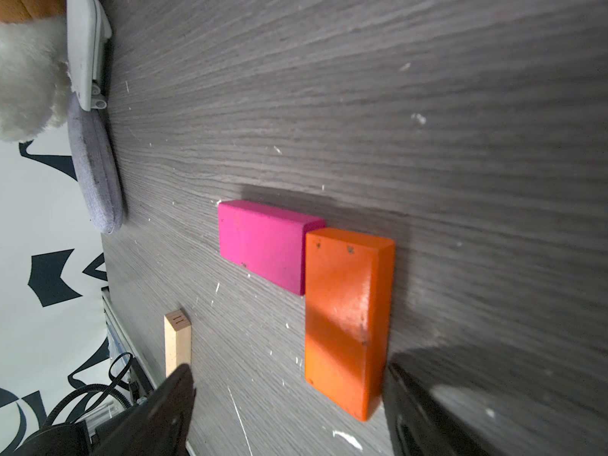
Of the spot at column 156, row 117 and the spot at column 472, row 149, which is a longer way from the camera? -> The spot at column 156, row 117.
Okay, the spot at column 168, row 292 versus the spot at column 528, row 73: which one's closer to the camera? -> The spot at column 528, row 73.
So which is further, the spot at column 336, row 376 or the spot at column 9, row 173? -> The spot at column 9, row 173.
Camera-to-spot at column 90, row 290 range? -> 521 millimetres.
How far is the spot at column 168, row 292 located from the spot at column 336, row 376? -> 214 millimetres.
